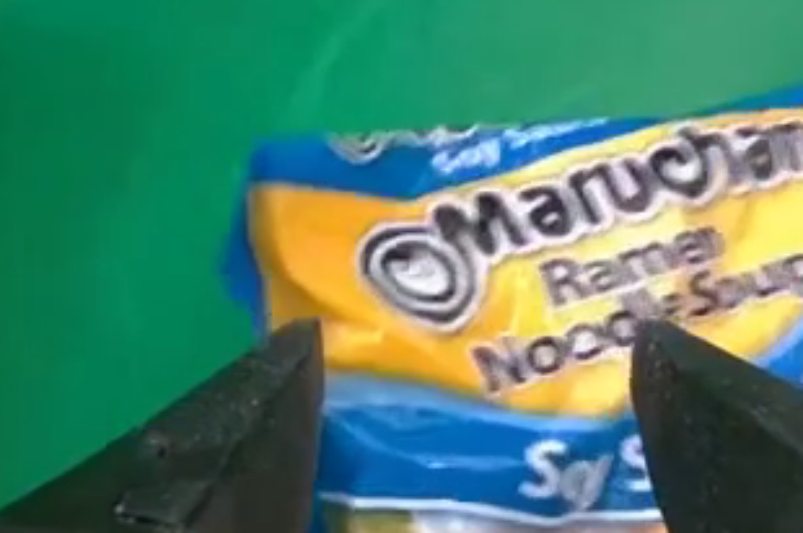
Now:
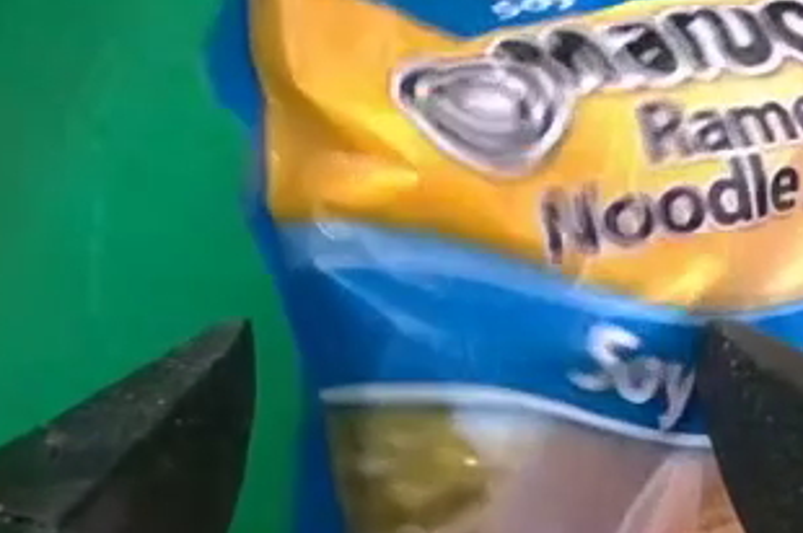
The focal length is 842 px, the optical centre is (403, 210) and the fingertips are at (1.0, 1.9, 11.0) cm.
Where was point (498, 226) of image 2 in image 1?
[443, 370]
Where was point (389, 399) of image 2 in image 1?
[366, 506]
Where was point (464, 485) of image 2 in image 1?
out of view
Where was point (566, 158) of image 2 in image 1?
[489, 313]
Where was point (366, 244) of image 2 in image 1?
[346, 389]
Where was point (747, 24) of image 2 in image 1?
[633, 177]
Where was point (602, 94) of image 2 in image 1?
[512, 258]
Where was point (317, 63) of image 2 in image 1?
[299, 252]
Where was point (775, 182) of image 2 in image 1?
[662, 305]
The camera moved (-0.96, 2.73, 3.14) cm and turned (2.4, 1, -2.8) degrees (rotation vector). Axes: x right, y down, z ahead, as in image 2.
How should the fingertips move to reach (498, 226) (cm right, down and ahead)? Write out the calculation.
Match in image 1: (443, 370)
Lens distortion: small
Corrected for the turn = (443, 370) rotated by (-2.4, -1, 2.8) degrees = (420, 408)
Parallax in y = 408 - 226 = 182 px
Pixels from centre = 408 - 210 = 198 px
Depth = (focal length * move down - pixels from centre * move ahead) / parallax = (842 * 2.73 - 198 * 3.14) / 182 = (2298.66 - 621.72) / 182 = 1676.94 / 182 = 9.2 cm
Right of the camera = (x - centre x) * depth / focal length = (498 - 403) * 9.2 / 842 = 1.0 cm
Down from the camera = (y - centre y) * depth / focal length = (226 - 210) * 9.2 / 842 = 0.2 cm
From the fingertips = (right, down, depth) - fingertips = (1.0, 0.2, 9.2) - (1.0, 1.9, 11.0) = (0.0, -1.7, -1.8) cm
Would the fingertips close on that exact spot? no
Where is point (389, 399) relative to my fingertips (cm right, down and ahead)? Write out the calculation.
Match in image 1: (366, 506)
Lens distortion: small
Corrected for the turn = (366, 506) rotated by (-2.4, -1, 2.8) degrees = (335, 544)
Parallax in y = 544 - 399 = 145 px
Pixels from centre = 544 - 210 = 334 px
Depth = (focal length * move down - pixels from centre * move ahead) / parallax = (842 * 2.73 - 334 * 3.14) / 145 = (2298.66 - 1048.76) / 145 = 1249.9 / 145 = 8.6 cm
Right of the camera = (x - centre x) * depth / focal length = (389 - 403) * 8.6 / 842 = -0.1 cm
Down from the camera = (y - centre y) * depth / focal length = (399 - 210) * 8.6 / 842 = 1.9 cm
From the fingertips = (right, down, depth) - fingertips = (-0.1, 1.9, 8.6) - (1.0, 1.9, 11.0) = (-1.1, 0.0, -2.4) cm
Would the fingertips close on that exact spot? yes
